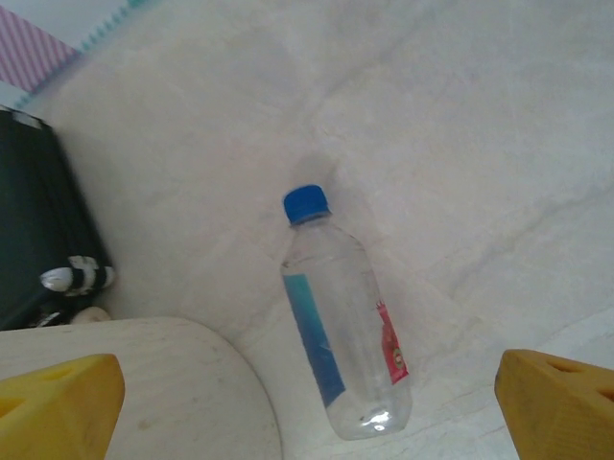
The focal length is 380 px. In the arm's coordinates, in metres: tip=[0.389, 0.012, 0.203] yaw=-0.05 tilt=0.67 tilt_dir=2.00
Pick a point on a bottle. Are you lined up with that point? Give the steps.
Bottle: at (350, 344)
Where the gripper would land if lowered vertically: (399, 310)
Error right in the image ≈ -0.024 m
Error up in the image ≈ -0.016 m
Image right, in the arm's axes = (cos(yaw), sin(yaw)) = (cos(-0.05), sin(-0.05)) = (0.999, -0.050)
Image up, in the arm's axes = (-sin(yaw), cos(yaw)) = (0.050, 0.999)
Move = error right × image right + error up × image up = -0.024 × (0.999, -0.050) + (-0.016) × (0.050, 0.999) = (-0.025, -0.015) m
Target = tip + move = (0.389, 0.012) + (-0.025, -0.015) = (0.364, -0.003) m
Distance to move = √((-0.025)² + (-0.015)²) = 0.029 m
Lined up (within 0.02 m)? 0.029 ≥ 0.02, so no
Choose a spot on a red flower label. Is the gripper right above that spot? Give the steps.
Red flower label: at (397, 368)
Where the gripper would land if lowered vertically: (399, 310)
Error right in the image ≈ -0.001 m
Error up in the image ≈ -0.036 m
Image right, in the arm's axes = (cos(yaw), sin(yaw)) = (cos(-0.05), sin(-0.05)) = (0.999, -0.050)
Image up, in the arm's axes = (-sin(yaw), cos(yaw)) = (0.050, 0.999)
Move = error right × image right + error up × image up = -0.001 × (0.999, -0.050) + (-0.036) × (0.050, 0.999) = (-0.003, -0.036) m
Target = tip + move = (0.389, 0.012) + (-0.003, -0.036) = (0.386, -0.024) m
Distance to move = √((-0.003)² + (-0.036)²) = 0.036 m
Lined up (within 0.02 m)? 0.036 ≥ 0.02, so no
